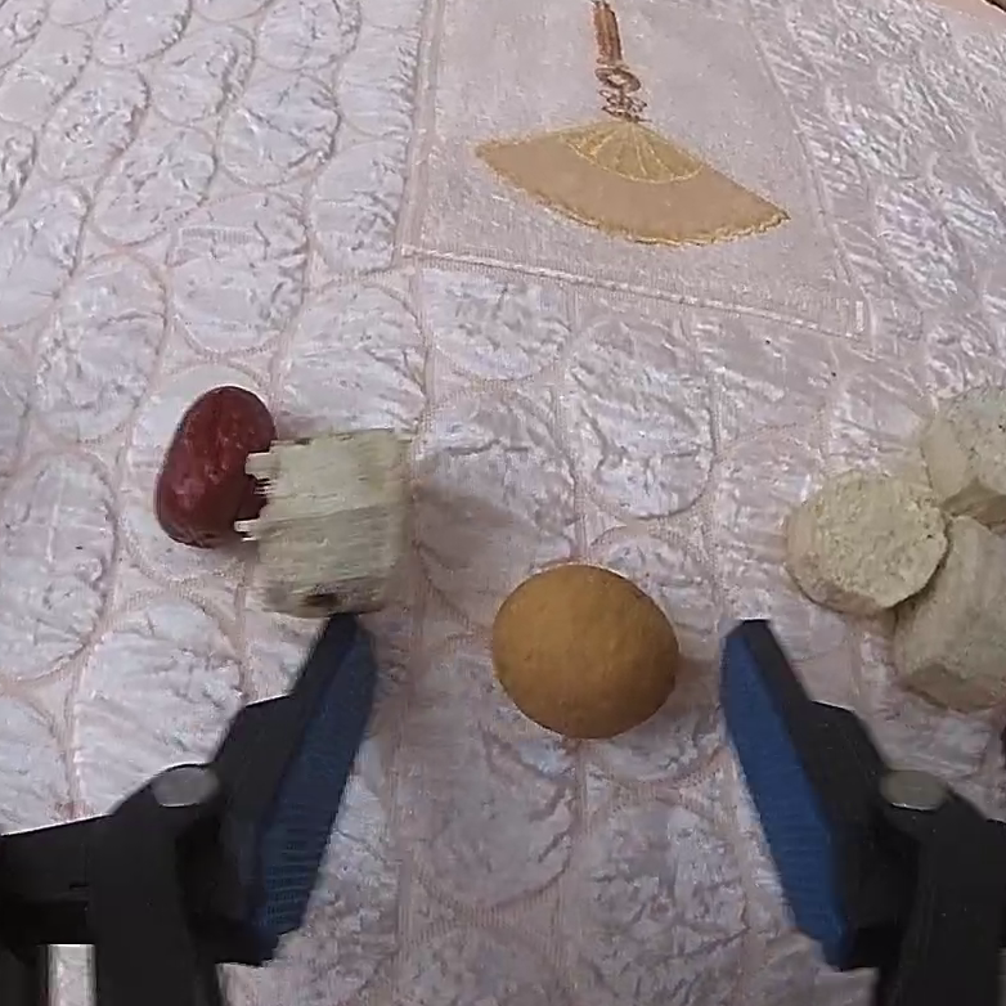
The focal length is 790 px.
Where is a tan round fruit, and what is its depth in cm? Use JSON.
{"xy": [579, 645], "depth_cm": 10.9}
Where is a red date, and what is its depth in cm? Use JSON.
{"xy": [207, 488], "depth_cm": 11.8}
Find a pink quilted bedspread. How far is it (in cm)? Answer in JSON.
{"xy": [151, 104], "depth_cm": 17.6}
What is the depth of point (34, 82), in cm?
17.7
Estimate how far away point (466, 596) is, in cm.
13.1
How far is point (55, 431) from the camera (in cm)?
13.3
